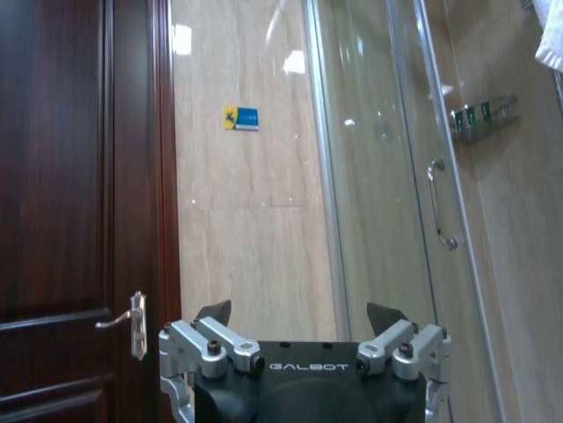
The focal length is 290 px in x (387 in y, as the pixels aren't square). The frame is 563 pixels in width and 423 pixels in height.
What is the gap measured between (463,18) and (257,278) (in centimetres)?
146.7

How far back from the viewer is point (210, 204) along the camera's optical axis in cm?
89.2

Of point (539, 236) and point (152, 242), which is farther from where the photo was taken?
point (539, 236)

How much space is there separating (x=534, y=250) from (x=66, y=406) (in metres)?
1.696

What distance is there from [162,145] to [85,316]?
42.5 cm

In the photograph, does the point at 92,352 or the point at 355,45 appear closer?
the point at 92,352

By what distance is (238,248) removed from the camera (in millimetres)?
898

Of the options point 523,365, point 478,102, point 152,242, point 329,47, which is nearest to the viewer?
point 152,242

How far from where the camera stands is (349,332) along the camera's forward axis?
3.046 feet

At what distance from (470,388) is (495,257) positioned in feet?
3.112

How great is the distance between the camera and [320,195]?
1.033 m

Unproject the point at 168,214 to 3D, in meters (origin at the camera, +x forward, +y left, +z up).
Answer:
(0.828, 0.335, 0.004)

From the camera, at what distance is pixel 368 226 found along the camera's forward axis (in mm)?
876

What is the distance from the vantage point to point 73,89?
896 millimetres

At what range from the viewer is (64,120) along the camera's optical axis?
87.3cm

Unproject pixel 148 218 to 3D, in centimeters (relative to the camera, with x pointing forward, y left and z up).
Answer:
(90.5, 43.0, -0.4)

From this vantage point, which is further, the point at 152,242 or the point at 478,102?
the point at 478,102

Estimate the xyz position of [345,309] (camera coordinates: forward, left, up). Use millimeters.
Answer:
(941, -203, -231)

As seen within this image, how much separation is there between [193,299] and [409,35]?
78.7 centimetres

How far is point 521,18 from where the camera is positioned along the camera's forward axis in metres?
1.206

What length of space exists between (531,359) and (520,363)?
47 millimetres

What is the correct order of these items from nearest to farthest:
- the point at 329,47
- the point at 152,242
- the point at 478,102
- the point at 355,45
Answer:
the point at 152,242, the point at 355,45, the point at 329,47, the point at 478,102

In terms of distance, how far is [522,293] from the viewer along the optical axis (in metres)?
1.203
